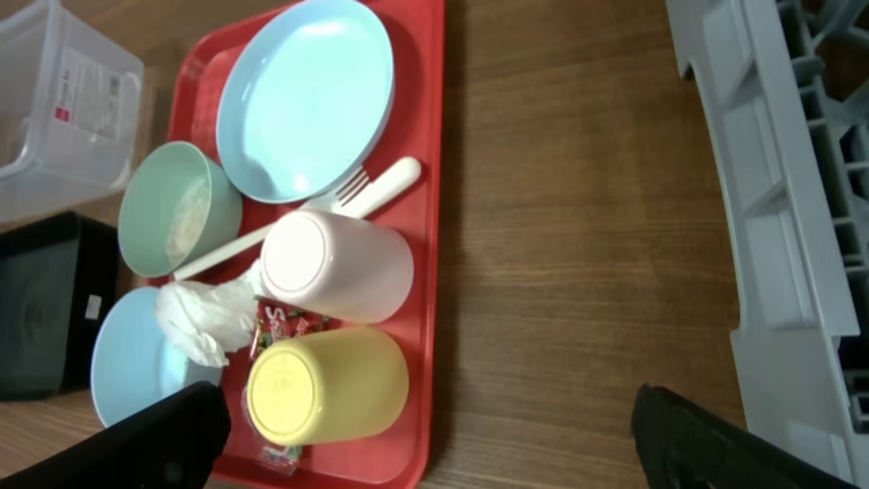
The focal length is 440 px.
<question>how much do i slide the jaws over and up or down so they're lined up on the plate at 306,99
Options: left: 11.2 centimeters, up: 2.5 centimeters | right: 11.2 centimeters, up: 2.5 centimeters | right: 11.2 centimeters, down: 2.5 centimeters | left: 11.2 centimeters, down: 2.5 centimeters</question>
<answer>left: 11.2 centimeters, up: 2.5 centimeters</answer>
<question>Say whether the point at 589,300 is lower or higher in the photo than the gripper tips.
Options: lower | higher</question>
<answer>higher</answer>
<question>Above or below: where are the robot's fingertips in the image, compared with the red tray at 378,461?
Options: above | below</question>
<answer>above</answer>
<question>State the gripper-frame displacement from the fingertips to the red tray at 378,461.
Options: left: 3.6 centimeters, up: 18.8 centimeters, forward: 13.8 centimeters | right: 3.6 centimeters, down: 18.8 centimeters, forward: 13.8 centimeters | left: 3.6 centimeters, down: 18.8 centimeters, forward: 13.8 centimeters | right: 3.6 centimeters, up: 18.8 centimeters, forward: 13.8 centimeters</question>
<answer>left: 3.6 centimeters, down: 18.8 centimeters, forward: 13.8 centimeters</answer>
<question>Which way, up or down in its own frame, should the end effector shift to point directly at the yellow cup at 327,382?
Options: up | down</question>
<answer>down</answer>
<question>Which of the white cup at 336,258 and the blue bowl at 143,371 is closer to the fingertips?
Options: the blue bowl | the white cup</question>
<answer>the white cup</answer>
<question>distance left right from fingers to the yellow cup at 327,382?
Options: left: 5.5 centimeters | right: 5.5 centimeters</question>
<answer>left: 5.5 centimeters</answer>
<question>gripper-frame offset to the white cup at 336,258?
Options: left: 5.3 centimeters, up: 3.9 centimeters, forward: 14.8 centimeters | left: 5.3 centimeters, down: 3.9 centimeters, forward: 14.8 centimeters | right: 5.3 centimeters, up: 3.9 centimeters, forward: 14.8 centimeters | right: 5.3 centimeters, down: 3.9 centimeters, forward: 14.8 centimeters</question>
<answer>left: 5.3 centimeters, down: 3.9 centimeters, forward: 14.8 centimeters</answer>
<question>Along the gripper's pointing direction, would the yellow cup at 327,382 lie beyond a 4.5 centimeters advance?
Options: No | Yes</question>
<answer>Yes</answer>
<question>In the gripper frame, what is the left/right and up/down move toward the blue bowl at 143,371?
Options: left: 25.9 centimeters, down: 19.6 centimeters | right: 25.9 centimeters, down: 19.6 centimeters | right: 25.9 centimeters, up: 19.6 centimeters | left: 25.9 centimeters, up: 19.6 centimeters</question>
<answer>left: 25.9 centimeters, down: 19.6 centimeters</answer>
